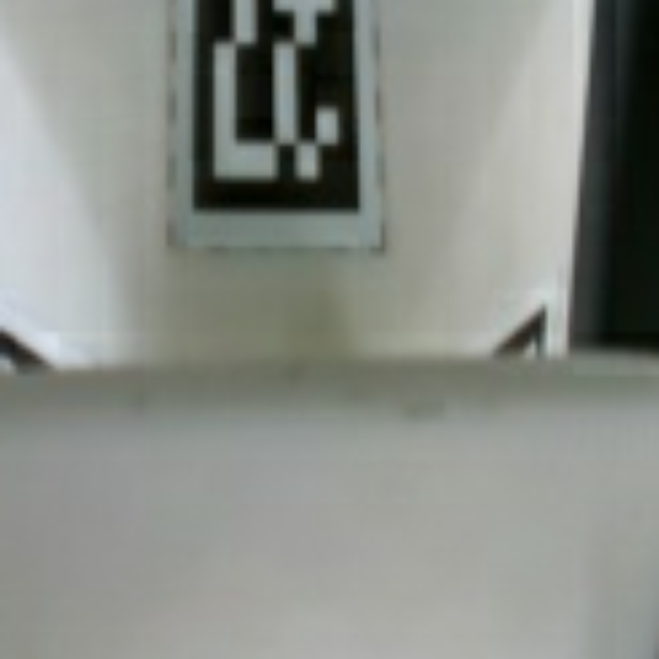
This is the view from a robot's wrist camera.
### what is distance of the surface at (340, 93) to the camera
Use centimetres. Just the number.
10.7

### what is distance of the surface at (83, 2) to the camera
Use centimetres. Just the number.
10.1

### what is distance of the surface at (297, 152) to the camera
Use centimetres. Just the number.
10.6

### what is distance of the surface at (136, 259) to the camera
Use centimetres. Just the number.
10.3

### what is distance of the surface at (158, 645) to the camera
Use centimetres. Just the number.
8.6

